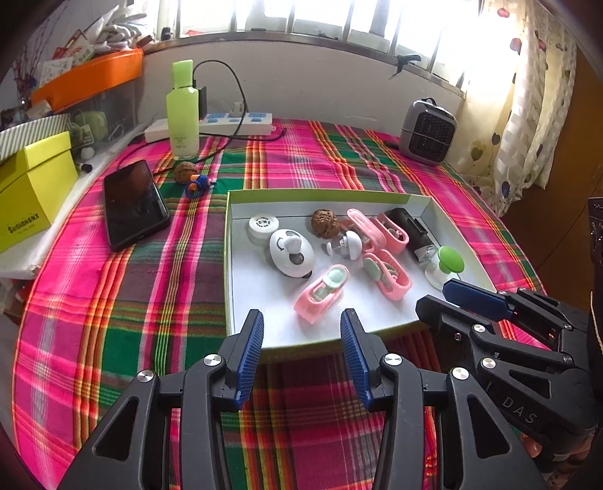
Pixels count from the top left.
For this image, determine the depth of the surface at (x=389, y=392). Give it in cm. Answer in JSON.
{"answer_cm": 6.3}

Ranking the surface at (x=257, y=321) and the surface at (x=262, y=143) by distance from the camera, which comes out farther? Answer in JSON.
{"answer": "surface at (x=262, y=143)"}

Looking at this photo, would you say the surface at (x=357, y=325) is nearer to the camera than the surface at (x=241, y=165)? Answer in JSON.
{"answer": true}

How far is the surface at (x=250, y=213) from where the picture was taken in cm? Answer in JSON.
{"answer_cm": 22.1}

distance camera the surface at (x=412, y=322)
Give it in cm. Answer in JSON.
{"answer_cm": 13.7}

